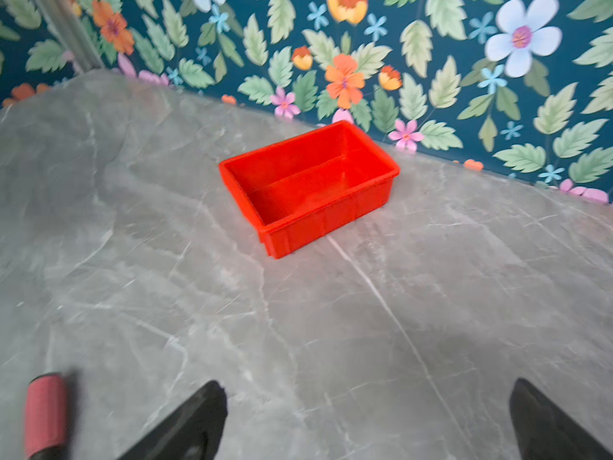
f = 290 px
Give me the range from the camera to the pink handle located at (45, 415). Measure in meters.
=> about 0.261m
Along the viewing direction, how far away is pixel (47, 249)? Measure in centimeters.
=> about 40.0cm
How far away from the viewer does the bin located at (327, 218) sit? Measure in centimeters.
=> about 35.5cm
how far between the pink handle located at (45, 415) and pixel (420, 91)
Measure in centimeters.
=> about 54.5cm
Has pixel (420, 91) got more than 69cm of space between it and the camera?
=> no
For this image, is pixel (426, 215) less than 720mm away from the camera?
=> yes
